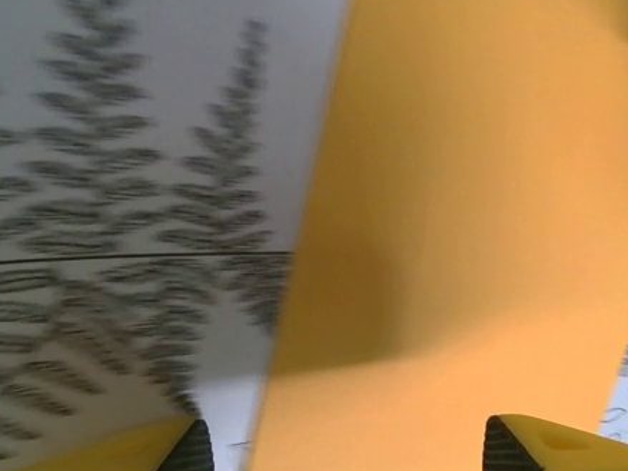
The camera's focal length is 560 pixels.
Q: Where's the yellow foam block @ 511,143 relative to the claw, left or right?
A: right
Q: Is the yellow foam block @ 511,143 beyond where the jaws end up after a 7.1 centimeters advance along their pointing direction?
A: no
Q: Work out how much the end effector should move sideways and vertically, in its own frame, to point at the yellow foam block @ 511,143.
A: right: 3.0 centimeters and up: 4.3 centimeters
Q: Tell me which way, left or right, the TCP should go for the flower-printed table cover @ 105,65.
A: left
